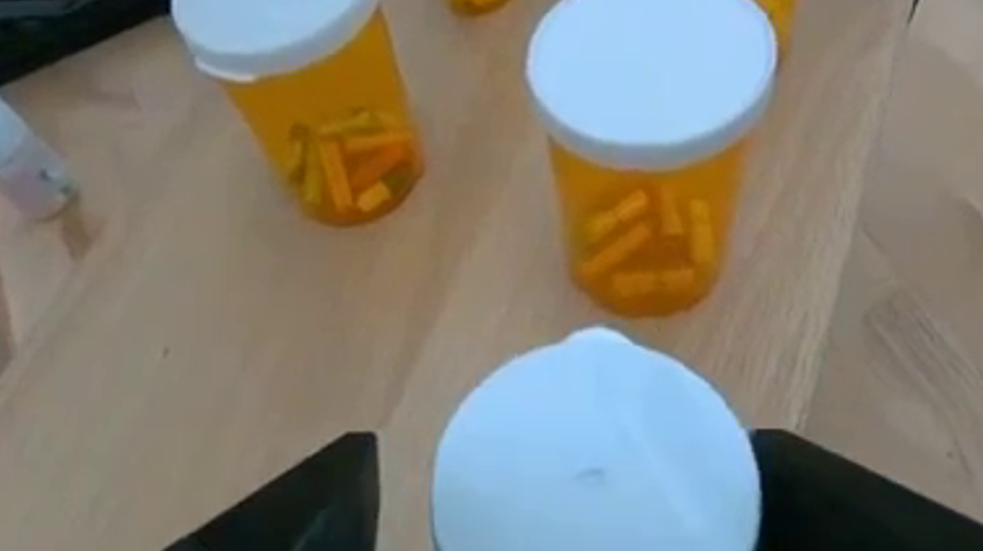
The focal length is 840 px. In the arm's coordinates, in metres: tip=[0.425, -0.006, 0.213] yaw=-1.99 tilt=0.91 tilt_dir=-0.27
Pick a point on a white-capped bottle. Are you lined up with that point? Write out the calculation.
White-capped bottle: pixel (594, 528)
Spot straight below the gripper: (559, 461)
Gap right in the picture: about 0.004 m
Gap up in the picture: about -0.012 m
Picture right, in the arm's axes = (cos(yaw), sin(yaw)) = (cos(-1.99), sin(-1.99)) = (-0.407, -0.913)
Picture up, in the arm's axes = (-sin(yaw), cos(yaw)) = (0.913, -0.407)
Move = gap right * picture right + gap up * picture up = 0.004 * (-0.407, -0.913) + (-0.012) * (0.913, -0.407) = (-0.013, 0.001) m
Target = tip + move = (0.425, -0.006) + (-0.013, 0.001) = (0.412, -0.005) m
Distance to move = sqrt((-0.013)^2 + 0.001^2) = 0.013 m
Lined up (within 0.02 m)? 0.013 < 0.02, so yes
